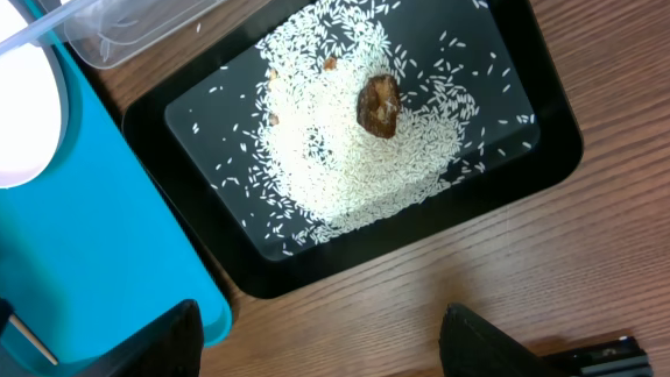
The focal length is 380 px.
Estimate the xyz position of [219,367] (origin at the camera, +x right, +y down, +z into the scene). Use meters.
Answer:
(-0.130, 0.201, 0.420)

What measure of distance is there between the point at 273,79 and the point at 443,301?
242 millimetres

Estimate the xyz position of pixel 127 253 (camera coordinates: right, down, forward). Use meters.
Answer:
(-0.205, 0.064, 0.364)

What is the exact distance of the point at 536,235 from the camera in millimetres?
306

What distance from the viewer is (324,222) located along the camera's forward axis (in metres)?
0.323

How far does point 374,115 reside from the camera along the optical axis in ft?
0.847

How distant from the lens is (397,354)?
0.378 m

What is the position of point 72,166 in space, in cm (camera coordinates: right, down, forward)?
(-23.8, -2.0, 33.0)

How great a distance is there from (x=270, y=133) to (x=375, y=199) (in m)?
0.099

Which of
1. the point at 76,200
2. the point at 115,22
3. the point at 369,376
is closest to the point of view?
the point at 115,22

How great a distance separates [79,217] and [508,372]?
39.9 centimetres

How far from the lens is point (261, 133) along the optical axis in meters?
0.295

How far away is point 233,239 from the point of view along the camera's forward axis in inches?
13.00

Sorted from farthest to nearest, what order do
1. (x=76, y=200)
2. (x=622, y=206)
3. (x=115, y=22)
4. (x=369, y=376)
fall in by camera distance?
(x=369, y=376)
(x=76, y=200)
(x=622, y=206)
(x=115, y=22)

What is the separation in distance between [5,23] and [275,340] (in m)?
0.360

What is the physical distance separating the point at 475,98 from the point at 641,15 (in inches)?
4.13

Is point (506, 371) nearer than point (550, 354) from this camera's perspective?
Yes

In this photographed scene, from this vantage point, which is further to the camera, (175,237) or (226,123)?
(175,237)

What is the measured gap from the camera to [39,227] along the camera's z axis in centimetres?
36.4

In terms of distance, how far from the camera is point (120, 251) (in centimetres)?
36.4

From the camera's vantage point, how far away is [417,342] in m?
0.369

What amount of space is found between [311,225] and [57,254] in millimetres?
273
